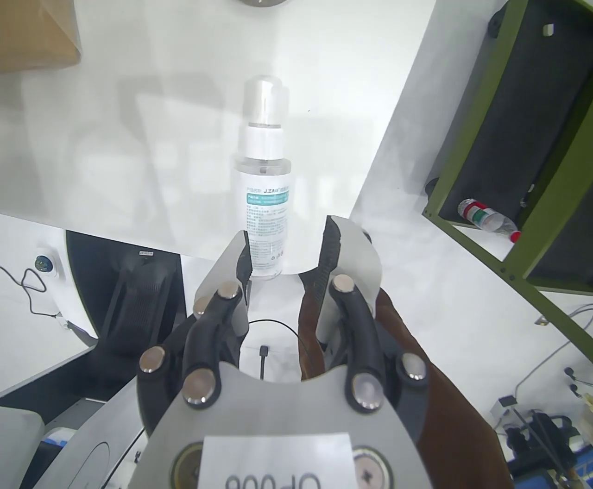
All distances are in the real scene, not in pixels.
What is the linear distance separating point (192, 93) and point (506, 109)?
2.708ft

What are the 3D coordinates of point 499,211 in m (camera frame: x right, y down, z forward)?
(0.719, -0.074, 0.709)

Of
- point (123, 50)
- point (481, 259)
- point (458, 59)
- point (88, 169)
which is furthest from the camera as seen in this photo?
point (458, 59)

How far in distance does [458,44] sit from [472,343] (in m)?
1.512

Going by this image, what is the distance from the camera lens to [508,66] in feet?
1.662

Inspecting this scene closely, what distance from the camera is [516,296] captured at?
3.584 feet

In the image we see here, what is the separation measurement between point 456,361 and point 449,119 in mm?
1446

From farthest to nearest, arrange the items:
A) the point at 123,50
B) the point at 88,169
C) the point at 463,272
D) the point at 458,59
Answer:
the point at 463,272
the point at 458,59
the point at 88,169
the point at 123,50

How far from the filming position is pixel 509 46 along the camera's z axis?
0.473 metres

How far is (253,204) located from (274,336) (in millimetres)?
1138

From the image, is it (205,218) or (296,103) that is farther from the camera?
(205,218)

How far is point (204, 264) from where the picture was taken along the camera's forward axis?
555mm

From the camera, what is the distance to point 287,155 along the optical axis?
168 millimetres

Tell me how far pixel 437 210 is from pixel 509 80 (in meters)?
0.390

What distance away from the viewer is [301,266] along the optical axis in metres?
0.217

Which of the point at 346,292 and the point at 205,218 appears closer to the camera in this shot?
the point at 346,292

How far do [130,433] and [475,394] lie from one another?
2.246 metres

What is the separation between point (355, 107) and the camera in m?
0.151

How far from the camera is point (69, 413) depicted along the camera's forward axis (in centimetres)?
46.5

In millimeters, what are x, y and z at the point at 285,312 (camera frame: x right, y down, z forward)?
(-23, 382, 1071)

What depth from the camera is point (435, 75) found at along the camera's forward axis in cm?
64.3

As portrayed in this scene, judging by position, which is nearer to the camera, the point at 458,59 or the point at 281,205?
the point at 281,205

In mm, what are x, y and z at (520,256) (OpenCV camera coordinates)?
(472, 47, 414)
